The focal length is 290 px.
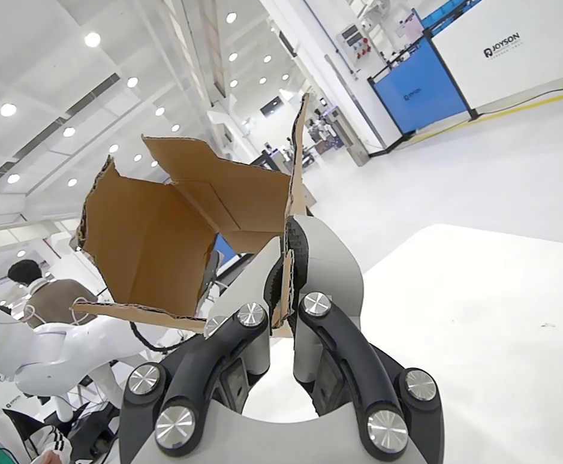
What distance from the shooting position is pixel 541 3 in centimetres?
196.1

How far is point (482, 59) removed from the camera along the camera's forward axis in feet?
8.888

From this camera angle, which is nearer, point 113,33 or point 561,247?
point 561,247

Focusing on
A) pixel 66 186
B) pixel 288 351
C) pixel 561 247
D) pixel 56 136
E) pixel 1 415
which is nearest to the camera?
pixel 561 247

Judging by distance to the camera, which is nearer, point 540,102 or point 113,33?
point 540,102

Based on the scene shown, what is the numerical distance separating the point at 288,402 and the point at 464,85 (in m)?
3.818

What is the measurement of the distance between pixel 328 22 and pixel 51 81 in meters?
3.515

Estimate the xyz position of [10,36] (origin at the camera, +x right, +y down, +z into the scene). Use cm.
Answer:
(-273.2, -196.4, 277.4)

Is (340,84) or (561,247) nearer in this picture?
(561,247)

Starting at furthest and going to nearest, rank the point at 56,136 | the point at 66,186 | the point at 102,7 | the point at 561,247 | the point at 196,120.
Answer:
the point at 196,120, the point at 66,186, the point at 56,136, the point at 102,7, the point at 561,247

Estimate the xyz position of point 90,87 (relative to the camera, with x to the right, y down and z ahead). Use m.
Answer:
(-2.712, -2.012, 4.065)

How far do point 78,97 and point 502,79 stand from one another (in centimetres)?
525.7

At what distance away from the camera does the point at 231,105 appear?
5.728m

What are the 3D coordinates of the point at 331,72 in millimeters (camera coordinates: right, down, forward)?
(600, -2041, 3666)

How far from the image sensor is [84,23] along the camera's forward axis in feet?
10.646

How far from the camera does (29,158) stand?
4.284 metres

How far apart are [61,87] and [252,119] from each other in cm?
302.2

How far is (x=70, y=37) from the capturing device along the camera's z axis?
3.268m

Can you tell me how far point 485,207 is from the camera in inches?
67.63

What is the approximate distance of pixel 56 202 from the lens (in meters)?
5.335

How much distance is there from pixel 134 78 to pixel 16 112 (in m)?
1.633

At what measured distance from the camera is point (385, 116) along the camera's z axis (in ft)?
13.465

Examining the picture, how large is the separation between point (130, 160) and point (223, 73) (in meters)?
2.517
